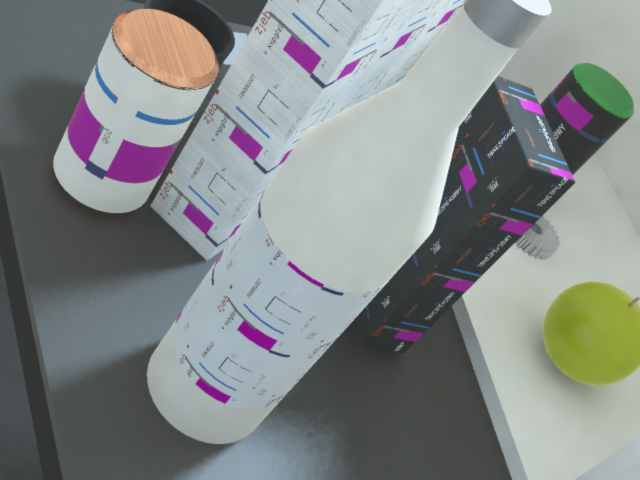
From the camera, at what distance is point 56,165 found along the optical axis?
1.906ft

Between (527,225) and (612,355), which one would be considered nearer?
(527,225)

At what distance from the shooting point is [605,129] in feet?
2.566

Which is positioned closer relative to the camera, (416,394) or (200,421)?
(200,421)

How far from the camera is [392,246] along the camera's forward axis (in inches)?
15.95

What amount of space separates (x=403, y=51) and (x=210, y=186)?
0.157m

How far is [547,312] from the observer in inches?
27.33

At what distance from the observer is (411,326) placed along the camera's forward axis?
621 mm

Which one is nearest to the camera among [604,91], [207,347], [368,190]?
[368,190]

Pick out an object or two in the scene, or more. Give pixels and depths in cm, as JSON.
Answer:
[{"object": "box", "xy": [473, 213], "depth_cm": 55.0}, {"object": "can", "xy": [134, 110], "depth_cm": 52.5}]

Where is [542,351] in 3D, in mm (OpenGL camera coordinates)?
(174, -87, -707)

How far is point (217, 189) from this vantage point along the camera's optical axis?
577 mm

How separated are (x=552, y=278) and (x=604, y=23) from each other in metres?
0.256

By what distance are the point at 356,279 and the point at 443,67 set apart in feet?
0.352

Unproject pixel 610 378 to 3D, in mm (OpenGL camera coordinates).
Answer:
(214, -102, -668)

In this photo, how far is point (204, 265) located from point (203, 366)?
0.136 m

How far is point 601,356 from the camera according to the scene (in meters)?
0.656

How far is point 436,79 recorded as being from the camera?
37.1 cm
